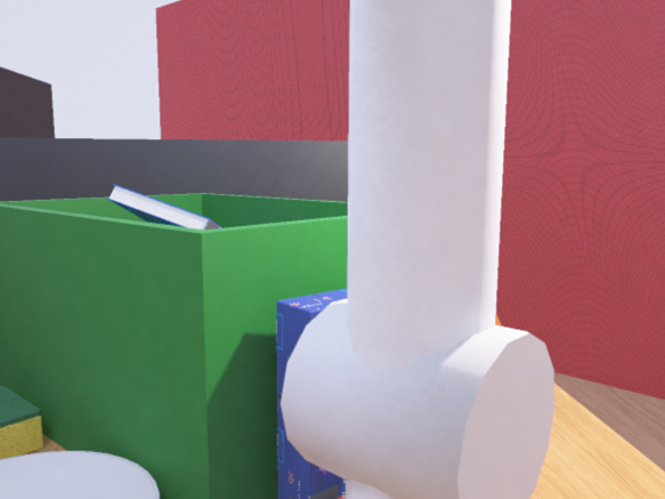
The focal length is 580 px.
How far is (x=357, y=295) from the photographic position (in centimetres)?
30.0

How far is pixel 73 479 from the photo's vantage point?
1.477ft

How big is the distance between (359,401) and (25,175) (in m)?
0.973

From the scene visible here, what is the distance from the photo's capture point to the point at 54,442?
1.806 feet

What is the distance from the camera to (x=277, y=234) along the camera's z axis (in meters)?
0.414

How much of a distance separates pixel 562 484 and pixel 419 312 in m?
0.301

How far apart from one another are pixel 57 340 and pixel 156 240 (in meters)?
0.198

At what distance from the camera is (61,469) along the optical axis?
0.454 meters

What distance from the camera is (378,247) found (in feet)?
0.931

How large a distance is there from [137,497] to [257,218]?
0.405m

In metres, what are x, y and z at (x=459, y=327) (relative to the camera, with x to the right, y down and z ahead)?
(0.062, 0.038, 0.282)

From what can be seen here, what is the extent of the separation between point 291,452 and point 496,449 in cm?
17.0

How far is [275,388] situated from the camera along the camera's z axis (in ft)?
1.406

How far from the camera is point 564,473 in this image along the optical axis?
1.632 feet

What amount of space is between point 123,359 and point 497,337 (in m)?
0.296

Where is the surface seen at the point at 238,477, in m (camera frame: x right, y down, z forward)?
(-0.066, 0.162, 0.409)

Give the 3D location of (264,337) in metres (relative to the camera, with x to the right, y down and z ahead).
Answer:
(-0.049, 0.063, 0.414)

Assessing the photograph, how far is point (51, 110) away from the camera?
8.642 feet
